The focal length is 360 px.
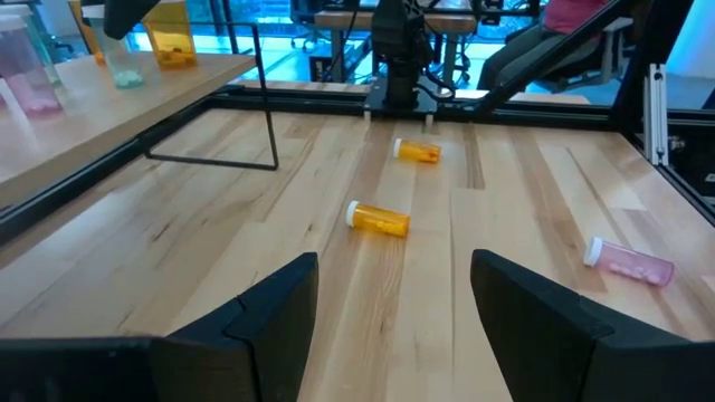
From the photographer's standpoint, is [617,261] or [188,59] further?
[188,59]

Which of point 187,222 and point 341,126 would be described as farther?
point 341,126

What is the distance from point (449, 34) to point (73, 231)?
5.702 feet

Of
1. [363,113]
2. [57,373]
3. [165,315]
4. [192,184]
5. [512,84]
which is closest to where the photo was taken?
[57,373]

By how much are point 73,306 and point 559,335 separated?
0.367m

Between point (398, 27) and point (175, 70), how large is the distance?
33.2cm

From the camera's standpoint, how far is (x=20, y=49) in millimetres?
239

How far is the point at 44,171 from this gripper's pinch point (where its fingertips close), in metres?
0.209

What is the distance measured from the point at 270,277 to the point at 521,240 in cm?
33.7

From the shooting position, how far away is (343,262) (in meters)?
0.342

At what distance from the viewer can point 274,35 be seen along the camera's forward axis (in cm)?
391.4

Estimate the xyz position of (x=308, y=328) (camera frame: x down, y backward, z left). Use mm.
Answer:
(32, -93, 13)

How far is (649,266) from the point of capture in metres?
0.311

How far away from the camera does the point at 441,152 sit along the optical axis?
53.2 cm

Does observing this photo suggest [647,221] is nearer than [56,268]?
No

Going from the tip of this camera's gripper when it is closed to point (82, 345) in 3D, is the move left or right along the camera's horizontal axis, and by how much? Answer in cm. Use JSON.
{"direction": "left", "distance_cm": 3.8}

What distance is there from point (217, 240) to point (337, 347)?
0.588 feet

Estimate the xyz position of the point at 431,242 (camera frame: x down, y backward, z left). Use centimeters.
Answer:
(3.9, -36.5, -7.1)

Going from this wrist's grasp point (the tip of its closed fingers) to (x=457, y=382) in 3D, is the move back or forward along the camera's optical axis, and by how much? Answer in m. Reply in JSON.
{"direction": "forward", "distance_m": 0.135}

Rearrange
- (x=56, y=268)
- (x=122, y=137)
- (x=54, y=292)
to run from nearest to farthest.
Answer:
(x=122, y=137), (x=54, y=292), (x=56, y=268)

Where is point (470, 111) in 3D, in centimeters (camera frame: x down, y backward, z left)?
(-15.9, -61.3, -18.6)

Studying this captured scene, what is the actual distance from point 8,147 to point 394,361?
278 mm

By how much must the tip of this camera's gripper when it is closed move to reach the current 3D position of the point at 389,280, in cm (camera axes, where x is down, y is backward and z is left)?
(4.9, -21.3, -1.5)

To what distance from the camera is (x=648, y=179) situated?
0.464 m

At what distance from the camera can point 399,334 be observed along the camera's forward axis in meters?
0.276

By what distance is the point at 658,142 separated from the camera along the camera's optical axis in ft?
1.654

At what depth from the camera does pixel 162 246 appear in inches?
14.23
